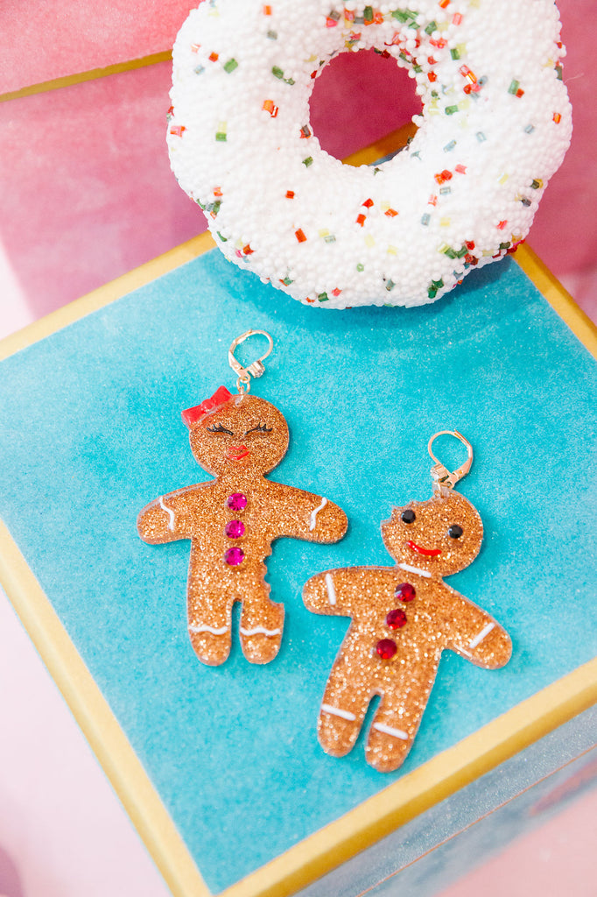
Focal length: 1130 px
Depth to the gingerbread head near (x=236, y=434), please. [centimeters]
roughly 27cm

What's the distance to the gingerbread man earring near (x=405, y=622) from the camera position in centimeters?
roughly 26cm

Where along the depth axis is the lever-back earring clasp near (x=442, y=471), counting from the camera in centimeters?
roughly 27cm

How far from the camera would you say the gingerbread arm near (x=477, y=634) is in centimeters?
roughly 26cm

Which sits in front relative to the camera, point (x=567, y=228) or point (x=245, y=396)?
point (x=245, y=396)

